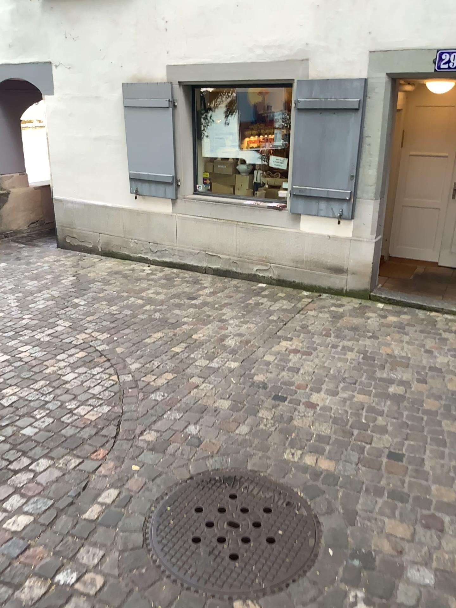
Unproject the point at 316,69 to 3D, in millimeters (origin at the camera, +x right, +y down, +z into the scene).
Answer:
(793, -2038, 4527)

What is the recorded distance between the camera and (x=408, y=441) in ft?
8.73

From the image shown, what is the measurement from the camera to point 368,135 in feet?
14.8

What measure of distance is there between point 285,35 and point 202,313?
2679mm

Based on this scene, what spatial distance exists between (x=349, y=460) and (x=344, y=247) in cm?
284

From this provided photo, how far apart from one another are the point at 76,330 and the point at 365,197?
2.86 metres

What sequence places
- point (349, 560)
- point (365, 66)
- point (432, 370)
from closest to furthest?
point (349, 560), point (432, 370), point (365, 66)

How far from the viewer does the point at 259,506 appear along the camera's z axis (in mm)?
2248

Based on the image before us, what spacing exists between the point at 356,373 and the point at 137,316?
81.2 inches

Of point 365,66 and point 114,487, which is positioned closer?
point 114,487

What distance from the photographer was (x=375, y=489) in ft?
7.62

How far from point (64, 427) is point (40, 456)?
0.28 metres

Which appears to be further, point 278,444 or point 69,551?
point 278,444

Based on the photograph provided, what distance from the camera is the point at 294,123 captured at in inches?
188

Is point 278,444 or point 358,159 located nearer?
point 278,444

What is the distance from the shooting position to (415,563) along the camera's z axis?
76.1 inches

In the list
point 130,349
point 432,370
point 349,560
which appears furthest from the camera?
point 130,349

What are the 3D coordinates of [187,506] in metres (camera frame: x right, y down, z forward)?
(-0.17, 0.92, 2.24)

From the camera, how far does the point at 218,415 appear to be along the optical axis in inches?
116

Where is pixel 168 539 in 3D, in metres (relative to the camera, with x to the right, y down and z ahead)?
(-0.24, 0.98, 2.06)

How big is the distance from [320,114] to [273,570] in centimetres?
388

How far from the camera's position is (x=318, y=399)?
3111 mm

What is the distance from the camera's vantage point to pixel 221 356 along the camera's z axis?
147 inches
